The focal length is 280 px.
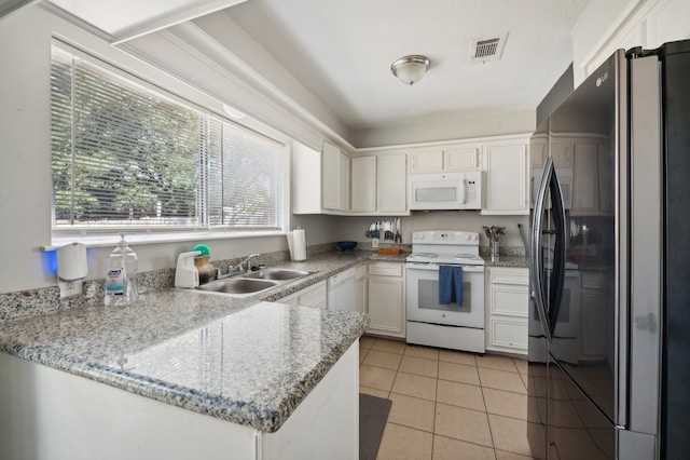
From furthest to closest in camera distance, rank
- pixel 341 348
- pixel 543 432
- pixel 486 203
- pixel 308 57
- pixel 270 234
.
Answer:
1. pixel 486 203
2. pixel 270 234
3. pixel 308 57
4. pixel 543 432
5. pixel 341 348

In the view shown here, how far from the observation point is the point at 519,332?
2668mm

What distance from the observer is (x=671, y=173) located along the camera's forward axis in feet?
2.52

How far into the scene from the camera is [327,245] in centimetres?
362

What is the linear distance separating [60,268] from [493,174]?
342 centimetres

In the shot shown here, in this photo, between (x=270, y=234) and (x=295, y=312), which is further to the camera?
(x=270, y=234)

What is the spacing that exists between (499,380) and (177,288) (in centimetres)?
252

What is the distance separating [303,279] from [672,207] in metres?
1.67

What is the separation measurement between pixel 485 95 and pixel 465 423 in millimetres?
2855

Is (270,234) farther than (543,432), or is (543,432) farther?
(270,234)

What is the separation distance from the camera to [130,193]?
1.48 meters

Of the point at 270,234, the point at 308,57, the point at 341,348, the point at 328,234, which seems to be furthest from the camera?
the point at 328,234

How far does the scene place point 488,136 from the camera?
3096mm

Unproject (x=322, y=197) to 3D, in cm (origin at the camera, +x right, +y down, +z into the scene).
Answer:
(-22, -33, 282)

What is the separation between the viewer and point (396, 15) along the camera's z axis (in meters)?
1.70

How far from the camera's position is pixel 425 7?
163 cm

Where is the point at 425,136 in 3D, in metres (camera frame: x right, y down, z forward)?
(1.02, -1.18, 3.53)

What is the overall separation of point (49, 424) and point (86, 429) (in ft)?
0.59

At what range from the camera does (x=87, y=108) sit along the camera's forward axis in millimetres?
1285

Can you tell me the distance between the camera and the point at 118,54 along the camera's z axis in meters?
1.31

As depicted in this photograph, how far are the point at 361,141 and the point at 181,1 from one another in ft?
10.3

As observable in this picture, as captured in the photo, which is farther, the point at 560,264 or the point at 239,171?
the point at 239,171

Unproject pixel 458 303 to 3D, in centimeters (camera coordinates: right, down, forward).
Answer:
(112, 73, 275)
